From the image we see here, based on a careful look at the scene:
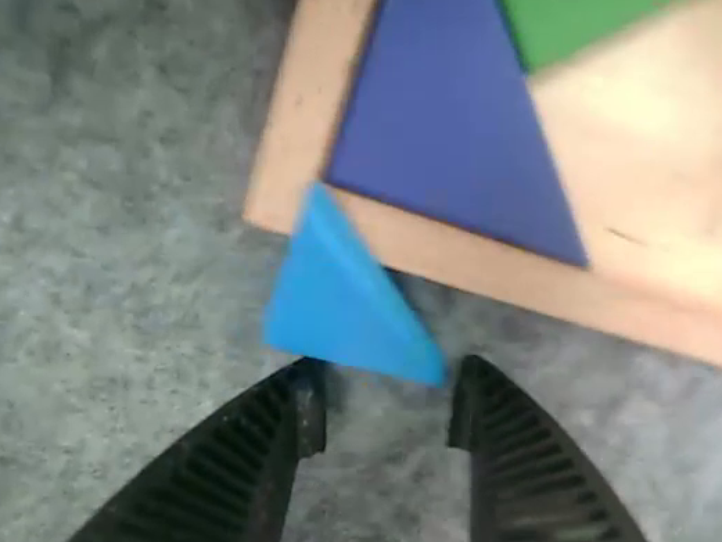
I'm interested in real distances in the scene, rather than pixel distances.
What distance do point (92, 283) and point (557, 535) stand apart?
83 millimetres

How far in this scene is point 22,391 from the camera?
4.47 inches

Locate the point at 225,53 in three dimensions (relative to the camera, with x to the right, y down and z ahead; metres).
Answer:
(-0.021, -0.034, 0.098)

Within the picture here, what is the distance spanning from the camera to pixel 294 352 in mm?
109

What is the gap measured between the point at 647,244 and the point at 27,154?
0.106 meters

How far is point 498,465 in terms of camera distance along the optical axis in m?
0.095

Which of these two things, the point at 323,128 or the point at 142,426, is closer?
the point at 323,128

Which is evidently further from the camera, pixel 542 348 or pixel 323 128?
pixel 542 348

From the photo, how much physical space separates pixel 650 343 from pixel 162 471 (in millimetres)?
86

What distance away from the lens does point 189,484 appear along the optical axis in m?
0.091

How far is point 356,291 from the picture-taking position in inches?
4.03

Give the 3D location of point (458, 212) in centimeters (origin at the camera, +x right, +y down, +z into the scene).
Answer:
(1.6, -0.9, 10.1)

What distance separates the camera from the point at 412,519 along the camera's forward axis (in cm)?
13.3

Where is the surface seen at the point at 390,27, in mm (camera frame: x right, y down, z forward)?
(4, -35, 91)

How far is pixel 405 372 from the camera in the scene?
0.112 m

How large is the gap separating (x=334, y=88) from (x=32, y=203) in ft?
0.173

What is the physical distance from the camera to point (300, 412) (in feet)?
0.365

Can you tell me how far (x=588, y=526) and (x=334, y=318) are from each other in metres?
0.049

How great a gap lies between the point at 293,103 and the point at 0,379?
72 millimetres

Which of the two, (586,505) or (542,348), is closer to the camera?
(586,505)

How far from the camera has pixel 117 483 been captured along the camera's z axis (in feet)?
0.400
